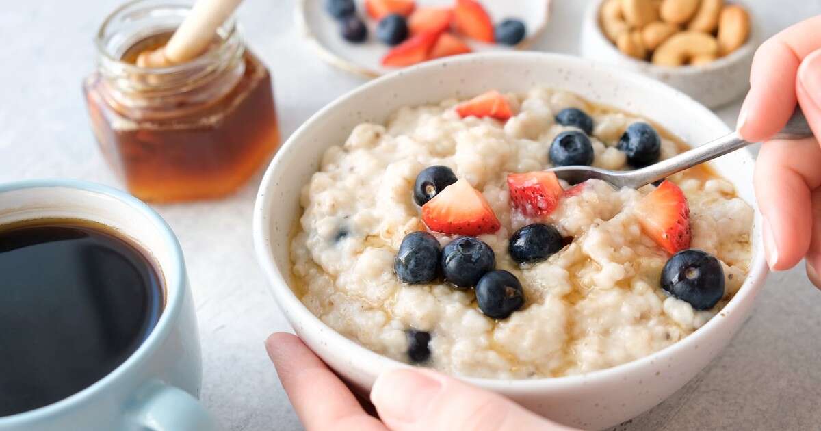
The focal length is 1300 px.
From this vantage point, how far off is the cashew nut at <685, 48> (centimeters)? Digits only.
50.2

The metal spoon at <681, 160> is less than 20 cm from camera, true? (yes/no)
No.

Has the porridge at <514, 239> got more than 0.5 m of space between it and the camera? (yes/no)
No.

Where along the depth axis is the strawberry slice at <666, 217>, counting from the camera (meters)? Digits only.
0.365

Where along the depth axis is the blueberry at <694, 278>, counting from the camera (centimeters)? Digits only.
34.7

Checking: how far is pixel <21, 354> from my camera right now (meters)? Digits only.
0.335

